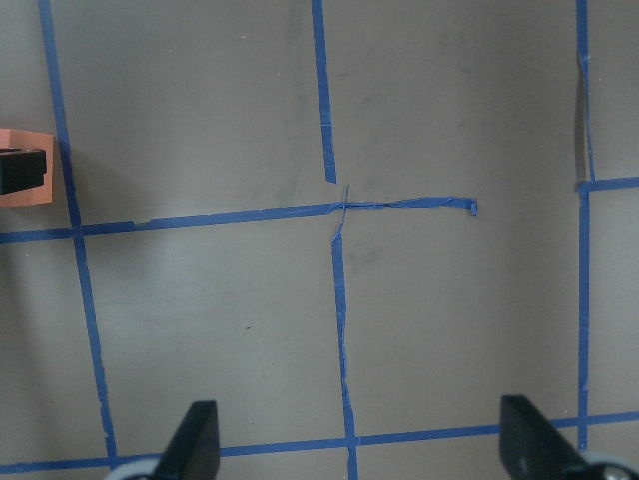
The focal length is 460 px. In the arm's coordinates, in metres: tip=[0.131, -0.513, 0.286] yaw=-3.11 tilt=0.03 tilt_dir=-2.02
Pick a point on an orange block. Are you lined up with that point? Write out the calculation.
Orange block: at (12, 139)
Where the gripper would land: (333, 278)
Gap right in the picture ≈ -0.253 m
Gap up in the picture ≈ 0.129 m
Picture right, in the arm's axes = (cos(yaw), sin(yaw)) = (cos(-3.11), sin(-3.11)) = (-1.000, -0.032)
Picture up, in the arm's axes = (-sin(yaw), cos(yaw)) = (0.032, -1.000)
Move = gap right · picture right + gap up · picture up = -0.253 · (-1.000, -0.032) + 0.129 · (0.032, -1.000) = (0.257, -0.121) m
Target = tip + move = (0.131, -0.513) + (0.257, -0.121) = (0.388, -0.634) m
Length of the move = √(0.257² + (-0.121)²) = 0.284 m
Lined up (within 0.02 m)? 0.284 ≥ 0.02, so no
